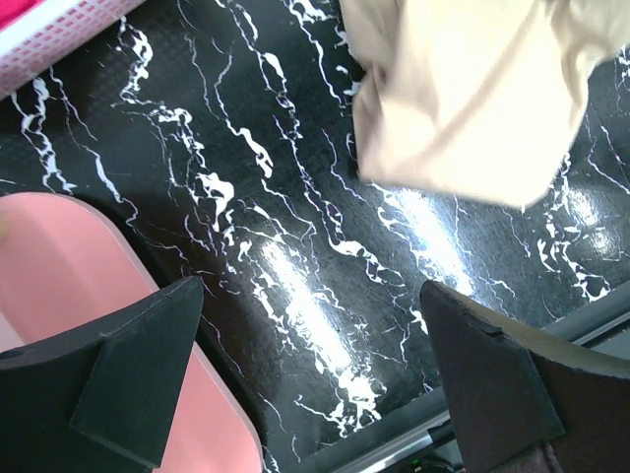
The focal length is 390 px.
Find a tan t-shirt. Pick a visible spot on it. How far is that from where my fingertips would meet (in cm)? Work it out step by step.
Where the fingertips would meet: pixel (311, 290), depth ≈ 14.9 cm
Tan t-shirt: pixel (471, 99), depth ≈ 30.6 cm
Ahead = object depth - fingertip depth = 30.6 - 14.9 = 15.7 cm
Right of the fingertips ≈ 12.6 cm
Down from the fingertips ≈ -13.3 cm
Distance = √(ahead² + right² + down²) = √(15.7² + 12.6² + (-13.3)²) = 24.1 cm
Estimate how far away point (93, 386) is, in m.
0.08
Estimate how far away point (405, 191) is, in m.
0.37
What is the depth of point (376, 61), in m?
0.33
